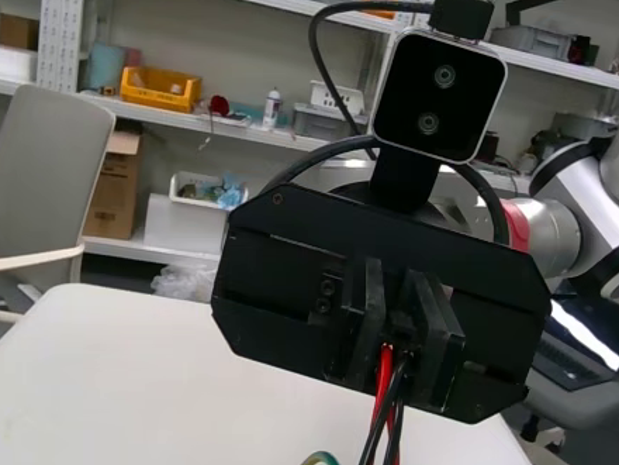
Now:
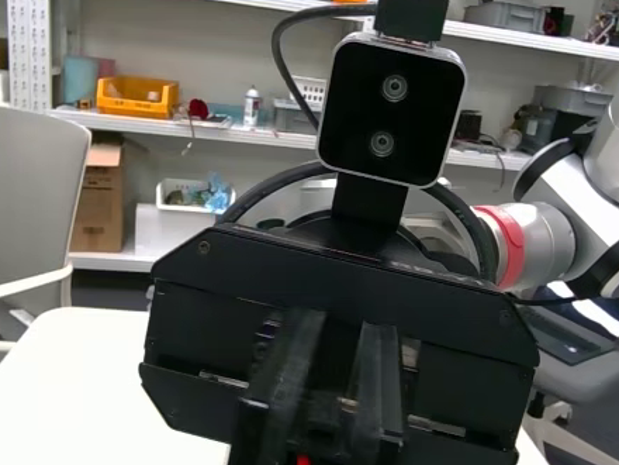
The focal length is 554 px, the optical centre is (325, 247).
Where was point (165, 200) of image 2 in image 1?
[178, 193]
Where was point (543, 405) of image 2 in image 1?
[537, 429]
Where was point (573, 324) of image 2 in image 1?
[573, 351]
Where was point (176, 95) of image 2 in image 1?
[198, 90]
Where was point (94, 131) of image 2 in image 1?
[117, 118]
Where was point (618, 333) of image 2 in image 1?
[617, 366]
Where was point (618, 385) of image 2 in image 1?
[614, 414]
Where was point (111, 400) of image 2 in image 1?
[115, 375]
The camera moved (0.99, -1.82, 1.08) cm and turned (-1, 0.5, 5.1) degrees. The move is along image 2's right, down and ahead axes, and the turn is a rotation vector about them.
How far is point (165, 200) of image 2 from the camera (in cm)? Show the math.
Match in image 1: (178, 193)
Lens distortion: small
Corrected for the turn = (178, 193) rotated by (1, -0.5, -5.1) degrees = (168, 197)
Shift in x = 168 - 165 = 3 px, too small to triangulate
Estimated depth ≈ 255.2 cm
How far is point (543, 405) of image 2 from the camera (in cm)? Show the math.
Match in image 1: (537, 429)
Lens distortion: small
Corrected for the turn = (537, 429) rotated by (1, -0.5, -5.1) degrees = (545, 399)
Shift in y = 399 - 405 = -6 px, too small to triangulate
Estimated depth ≈ 176.5 cm
